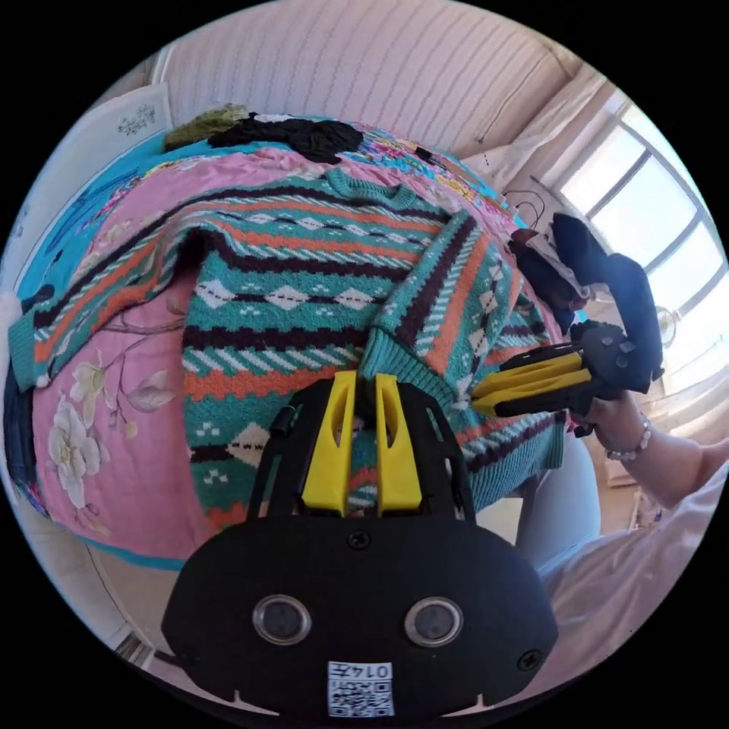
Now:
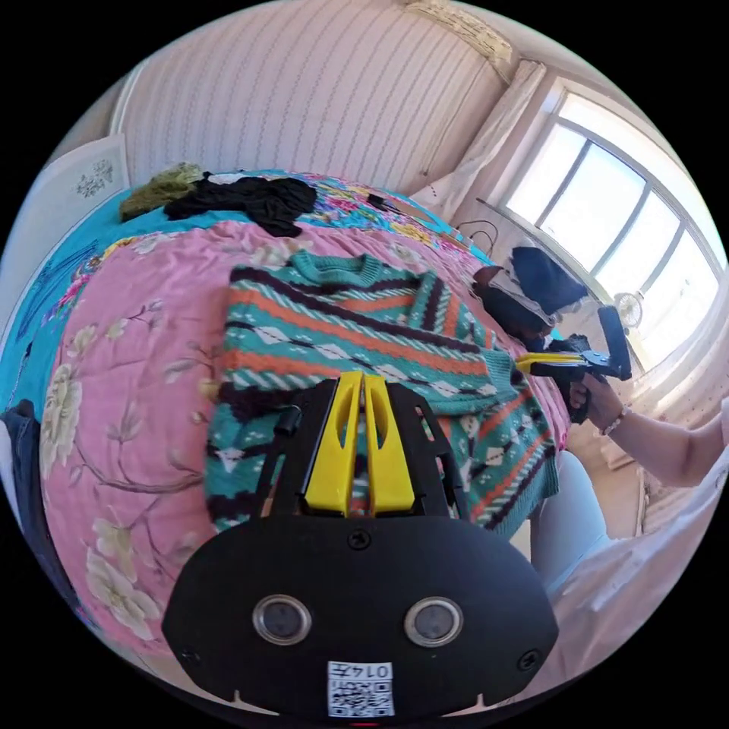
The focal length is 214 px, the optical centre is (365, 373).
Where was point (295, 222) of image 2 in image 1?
[336, 154]
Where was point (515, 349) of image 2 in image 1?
[542, 310]
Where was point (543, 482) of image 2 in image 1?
[547, 448]
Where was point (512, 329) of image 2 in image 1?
[542, 292]
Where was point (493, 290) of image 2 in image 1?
[529, 250]
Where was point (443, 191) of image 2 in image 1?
[496, 162]
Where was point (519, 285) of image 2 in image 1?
[555, 250]
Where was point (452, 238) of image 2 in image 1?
[497, 203]
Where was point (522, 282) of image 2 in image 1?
[559, 247]
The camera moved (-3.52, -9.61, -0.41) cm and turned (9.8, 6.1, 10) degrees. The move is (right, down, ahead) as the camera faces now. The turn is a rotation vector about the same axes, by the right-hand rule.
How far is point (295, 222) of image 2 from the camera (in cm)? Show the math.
Match in image 1: (336, 154)
Lens distortion: too large to triangulate
Depth ≈ 52.6 cm
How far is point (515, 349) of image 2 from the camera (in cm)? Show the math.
Match in image 1: (542, 310)
Lens distortion: too large to triangulate
Depth ≈ 53.4 cm
